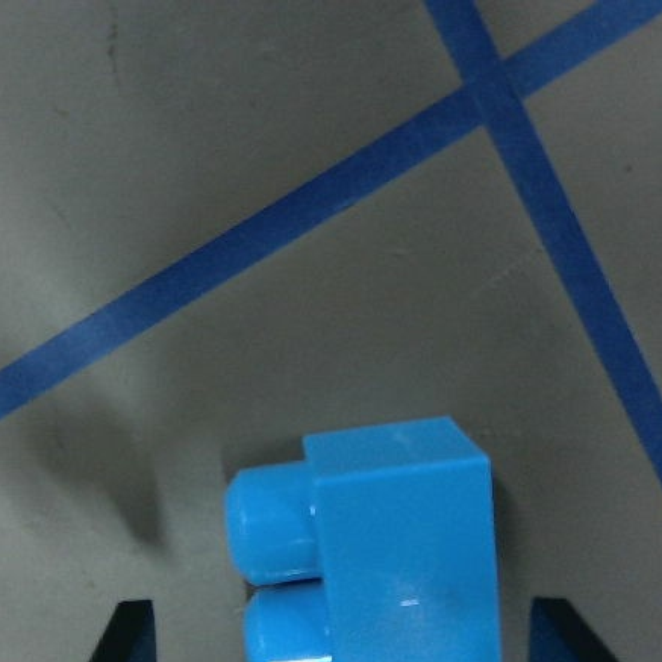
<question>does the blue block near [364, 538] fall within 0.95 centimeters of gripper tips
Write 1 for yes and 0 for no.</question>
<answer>0</answer>
